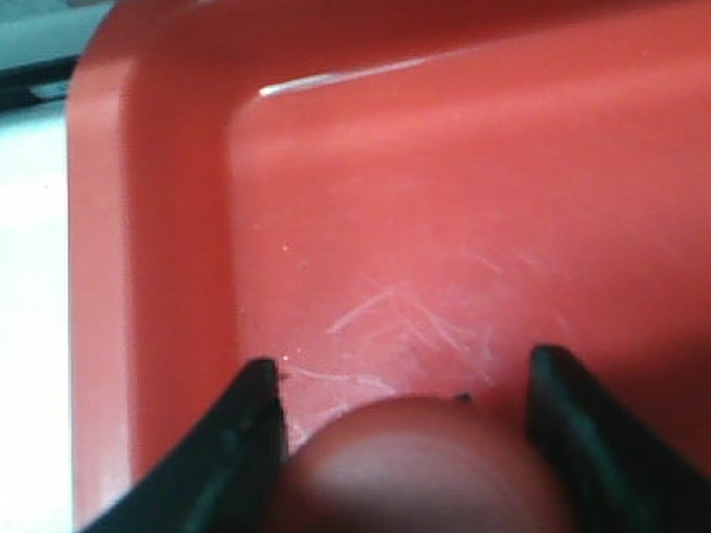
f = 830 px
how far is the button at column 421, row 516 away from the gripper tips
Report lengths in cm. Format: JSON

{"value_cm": 2.4}

